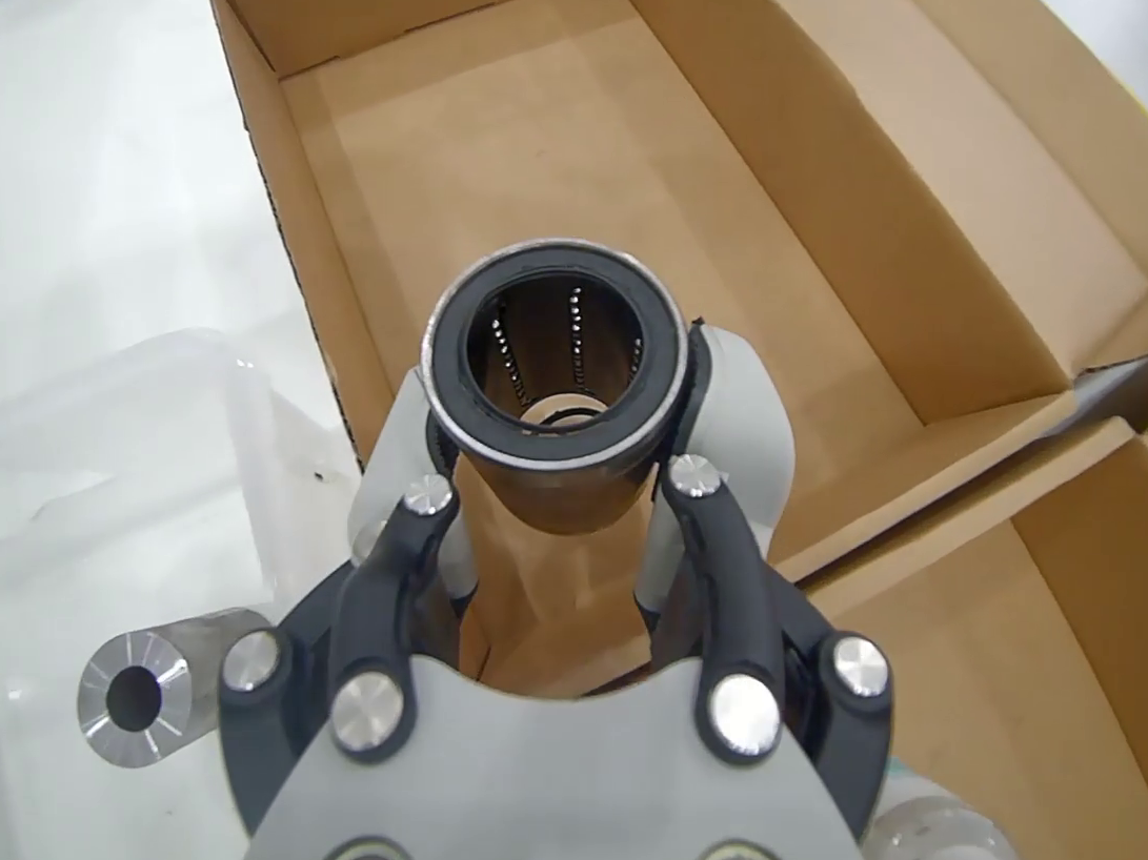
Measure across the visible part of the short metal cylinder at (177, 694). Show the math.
Physical span ≈ 3.4 cm
Endpoints: (162, 626), (188, 743)
Span in pixels = √((188 - 162)² + (743 - 626)²) = 120 px
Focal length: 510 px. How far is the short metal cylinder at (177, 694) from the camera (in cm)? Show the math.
Distance from the camera = focal length · physical span / span in pixels = 510 · 3.4 / 120 = 14.4 cm
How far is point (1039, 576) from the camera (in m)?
0.19
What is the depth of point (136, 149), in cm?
25.4
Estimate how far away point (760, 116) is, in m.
0.23
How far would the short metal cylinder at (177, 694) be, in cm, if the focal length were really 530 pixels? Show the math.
Distance from the camera = focal length · physical span / span in pixels = 530 · 3.4 / 120 = 15.0 cm
